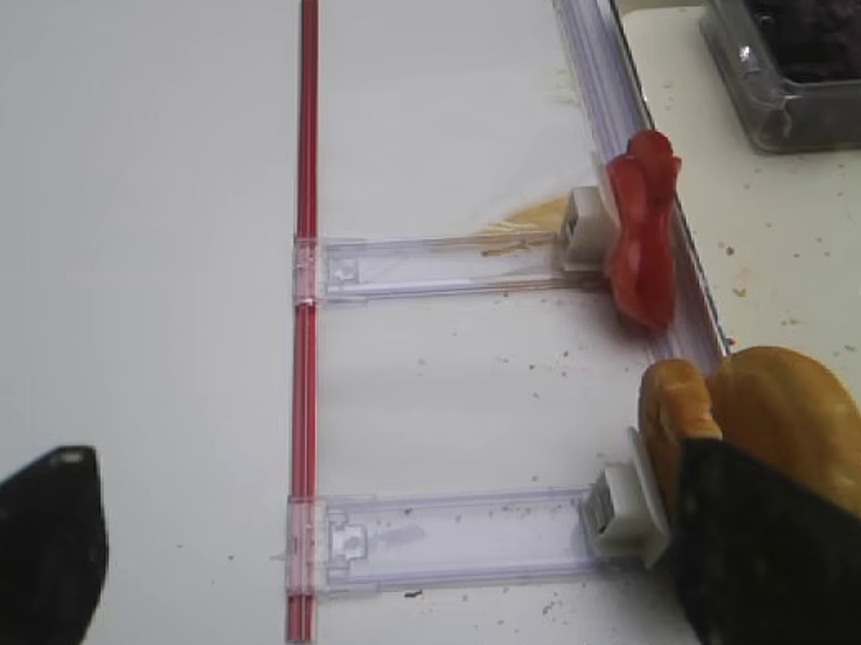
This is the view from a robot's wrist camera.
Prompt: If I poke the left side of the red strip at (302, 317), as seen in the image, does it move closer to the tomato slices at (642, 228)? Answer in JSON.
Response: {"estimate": "yes"}

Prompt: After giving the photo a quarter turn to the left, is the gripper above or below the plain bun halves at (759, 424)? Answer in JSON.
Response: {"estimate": "below"}

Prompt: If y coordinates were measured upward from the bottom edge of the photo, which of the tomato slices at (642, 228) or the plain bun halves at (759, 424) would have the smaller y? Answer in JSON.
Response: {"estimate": "the plain bun halves"}

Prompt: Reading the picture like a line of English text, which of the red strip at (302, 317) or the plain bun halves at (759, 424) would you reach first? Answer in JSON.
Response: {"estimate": "the red strip"}

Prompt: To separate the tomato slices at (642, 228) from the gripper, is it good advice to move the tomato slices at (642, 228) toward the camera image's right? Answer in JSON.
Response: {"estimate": "yes"}

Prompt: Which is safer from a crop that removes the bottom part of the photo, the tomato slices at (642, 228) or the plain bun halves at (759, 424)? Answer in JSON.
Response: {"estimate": "the tomato slices"}

